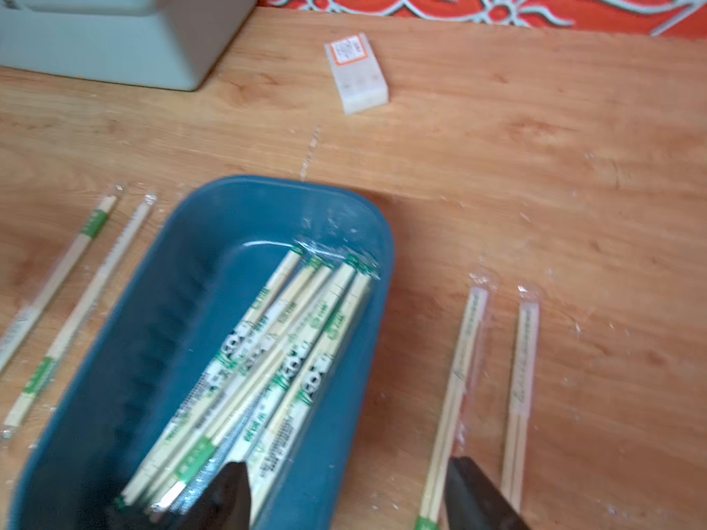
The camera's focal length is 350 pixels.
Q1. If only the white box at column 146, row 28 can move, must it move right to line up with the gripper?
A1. Yes.

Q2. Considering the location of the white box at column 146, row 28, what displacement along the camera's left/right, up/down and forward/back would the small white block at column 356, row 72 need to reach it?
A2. Left by 21.2cm, up by 2.8cm, back by 2.4cm.

